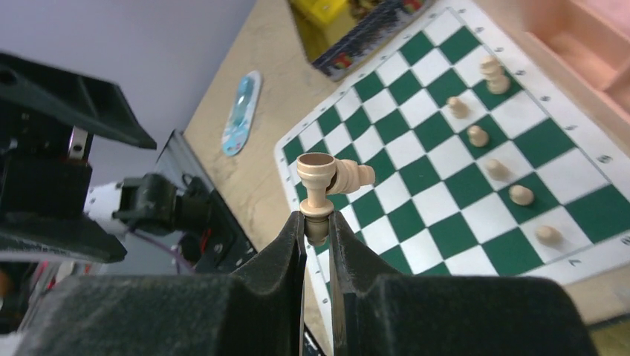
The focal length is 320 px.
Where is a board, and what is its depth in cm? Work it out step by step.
Pixel: (436, 218)
Edges: (351, 74), (558, 282)
Span in pixels = √((558 − 351)² + (282 − 74)²) = 293 px
Actual span ≈ 33.4 cm
Depth = focal length × actual span / span in pixels = 320 × 33.4 / 293 = 36.5 cm
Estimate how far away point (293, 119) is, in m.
0.515
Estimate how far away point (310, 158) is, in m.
0.137
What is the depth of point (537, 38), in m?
0.288
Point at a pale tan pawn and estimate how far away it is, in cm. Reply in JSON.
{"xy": [521, 194], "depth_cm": 28.0}
